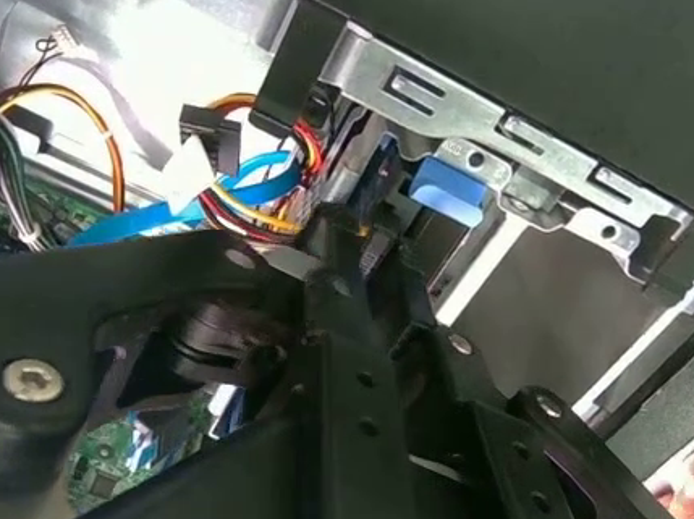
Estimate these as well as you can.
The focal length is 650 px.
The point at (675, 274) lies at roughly 141 millimetres from the camera.
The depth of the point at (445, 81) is 122 millimetres.
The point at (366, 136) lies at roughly 163 millimetres from the camera.
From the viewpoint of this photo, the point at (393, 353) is 128 millimetres away.
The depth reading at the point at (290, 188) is 213 millimetres.
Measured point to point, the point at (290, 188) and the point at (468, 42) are 107 millimetres apart.
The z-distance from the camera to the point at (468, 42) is 114 millimetres.
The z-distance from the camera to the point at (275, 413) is 89 millimetres.
